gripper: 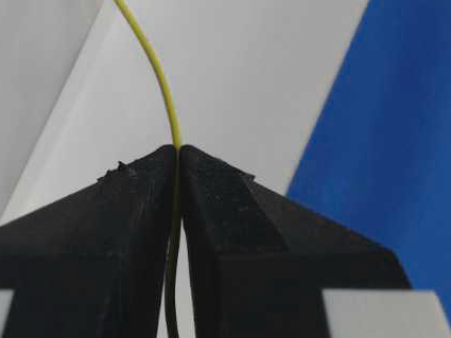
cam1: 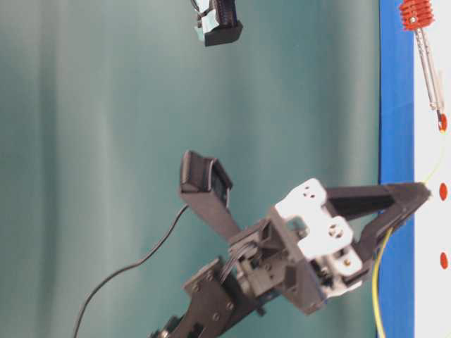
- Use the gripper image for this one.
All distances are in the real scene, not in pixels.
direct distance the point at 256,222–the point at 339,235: 12mm.
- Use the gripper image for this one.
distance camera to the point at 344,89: 242mm.
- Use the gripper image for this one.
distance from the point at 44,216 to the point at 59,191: 118mm.
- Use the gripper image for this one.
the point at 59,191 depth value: 207mm.
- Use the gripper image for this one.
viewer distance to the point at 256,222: 93mm.
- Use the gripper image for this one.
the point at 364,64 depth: 243mm.
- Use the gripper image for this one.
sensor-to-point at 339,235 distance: 86mm.
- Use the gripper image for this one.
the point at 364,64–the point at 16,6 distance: 124mm.
